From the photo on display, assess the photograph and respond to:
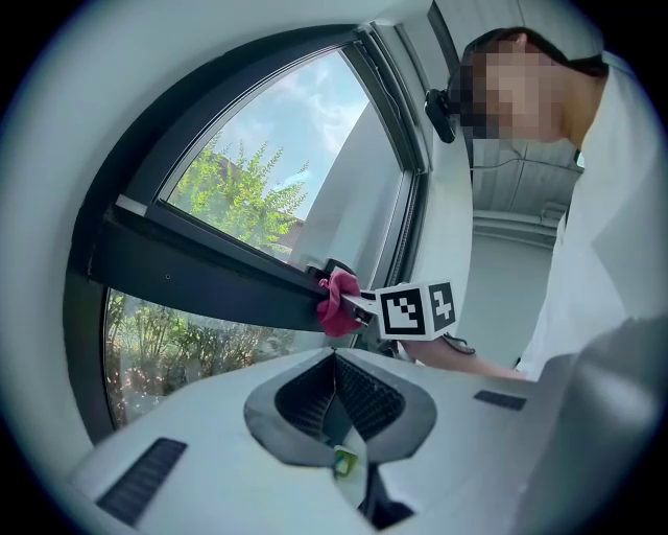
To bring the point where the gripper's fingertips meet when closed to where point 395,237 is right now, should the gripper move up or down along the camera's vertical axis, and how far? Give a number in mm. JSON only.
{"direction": "up", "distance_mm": 195}

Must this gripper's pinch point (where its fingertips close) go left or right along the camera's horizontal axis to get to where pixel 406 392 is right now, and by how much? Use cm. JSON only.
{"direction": "right", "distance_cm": 2.4}

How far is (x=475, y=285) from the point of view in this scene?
153.9 cm

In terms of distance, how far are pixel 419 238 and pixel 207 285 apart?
737mm

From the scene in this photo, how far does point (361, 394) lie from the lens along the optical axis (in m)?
0.076

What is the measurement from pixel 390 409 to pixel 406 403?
0.050 feet

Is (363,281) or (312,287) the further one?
(363,281)

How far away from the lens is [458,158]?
63.1 centimetres

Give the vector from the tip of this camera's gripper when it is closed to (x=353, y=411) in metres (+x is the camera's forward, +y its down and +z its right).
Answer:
(-0.030, 0.036, 0.006)

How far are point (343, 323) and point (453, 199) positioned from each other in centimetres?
77.1

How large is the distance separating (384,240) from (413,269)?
0.175 m

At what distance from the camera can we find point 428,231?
63.6 centimetres

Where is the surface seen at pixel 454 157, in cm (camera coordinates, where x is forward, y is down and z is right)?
(64.8, -65.2, 70.3)

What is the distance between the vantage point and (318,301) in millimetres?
298

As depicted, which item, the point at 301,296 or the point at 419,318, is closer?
the point at 419,318

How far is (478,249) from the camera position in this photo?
1626 millimetres

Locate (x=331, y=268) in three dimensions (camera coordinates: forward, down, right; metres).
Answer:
(0.362, -0.006, -0.001)

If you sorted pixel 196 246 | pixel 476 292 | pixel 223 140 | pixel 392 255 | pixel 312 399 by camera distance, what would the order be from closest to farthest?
pixel 312 399 < pixel 196 246 < pixel 223 140 < pixel 392 255 < pixel 476 292

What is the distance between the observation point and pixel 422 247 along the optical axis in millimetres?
633

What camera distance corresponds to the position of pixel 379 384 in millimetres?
66

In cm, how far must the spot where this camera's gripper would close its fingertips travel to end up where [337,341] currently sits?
61.9

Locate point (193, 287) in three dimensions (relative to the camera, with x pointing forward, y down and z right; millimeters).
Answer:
(138, 19, -150)

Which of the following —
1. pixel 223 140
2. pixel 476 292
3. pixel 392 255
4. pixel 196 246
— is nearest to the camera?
pixel 196 246

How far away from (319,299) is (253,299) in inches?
5.19

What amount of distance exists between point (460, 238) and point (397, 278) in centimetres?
32.5

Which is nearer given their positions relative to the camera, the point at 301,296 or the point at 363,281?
the point at 301,296

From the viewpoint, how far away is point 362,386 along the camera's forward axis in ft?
0.247
